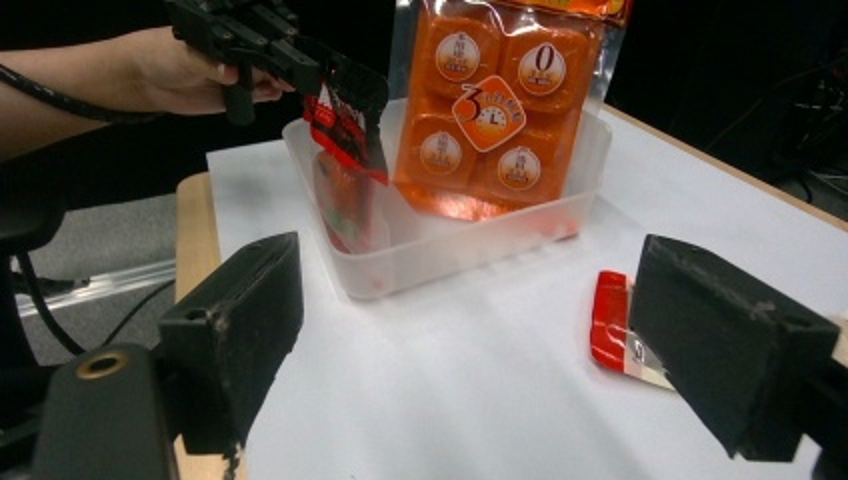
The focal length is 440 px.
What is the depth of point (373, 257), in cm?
28.8
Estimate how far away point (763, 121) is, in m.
1.299
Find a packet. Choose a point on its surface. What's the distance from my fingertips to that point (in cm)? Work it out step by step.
Where the fingertips would meet: at (457, 264), depth ~ 11.2 cm
Packet: at (503, 65), depth ~ 34.7 cm
Forward = object depth - fingertip depth = 34.7 - 11.2 = 23.5 cm
Right of the fingertips ~ 5.5 cm
Down from the fingertips ~ -14.6 cm
Distance = sqrt(forward**2 + right**2 + down**2) = sqrt(23.5**2 + 5.5**2 + (-14.6)**2) = 28.2 cm
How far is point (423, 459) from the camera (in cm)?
23.2
